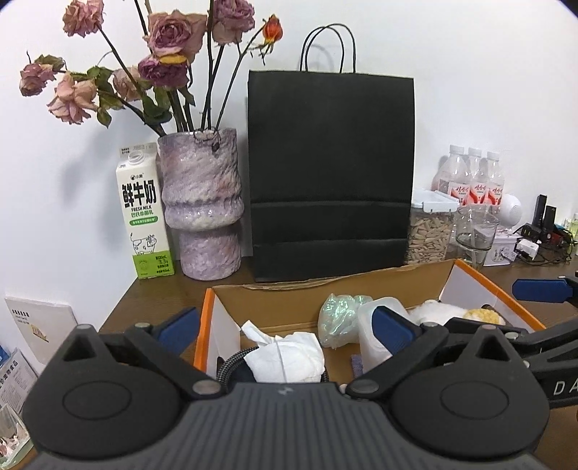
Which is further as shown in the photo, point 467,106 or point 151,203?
point 467,106

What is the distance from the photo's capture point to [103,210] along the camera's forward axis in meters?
0.492

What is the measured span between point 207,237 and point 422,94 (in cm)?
49.3

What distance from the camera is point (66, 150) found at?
43.1cm

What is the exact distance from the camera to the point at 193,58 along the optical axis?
10.00 inches

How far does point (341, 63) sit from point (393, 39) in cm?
13.3

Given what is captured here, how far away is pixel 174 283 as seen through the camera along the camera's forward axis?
0.430 meters

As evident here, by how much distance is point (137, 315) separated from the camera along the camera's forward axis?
1.130 ft

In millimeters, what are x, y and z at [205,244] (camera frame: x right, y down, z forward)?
(-128, 4, 414)

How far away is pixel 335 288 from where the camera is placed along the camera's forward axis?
0.307 meters

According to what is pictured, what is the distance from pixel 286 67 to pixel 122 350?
1.599ft

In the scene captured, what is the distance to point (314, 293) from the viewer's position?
0.306 metres

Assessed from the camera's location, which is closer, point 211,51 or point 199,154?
point 211,51

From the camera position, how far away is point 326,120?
35.8 centimetres

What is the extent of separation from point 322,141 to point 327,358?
28.7cm

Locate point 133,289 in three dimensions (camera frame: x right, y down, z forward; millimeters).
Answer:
(-264, 82, 407)

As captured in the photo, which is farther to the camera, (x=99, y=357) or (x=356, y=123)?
(x=356, y=123)
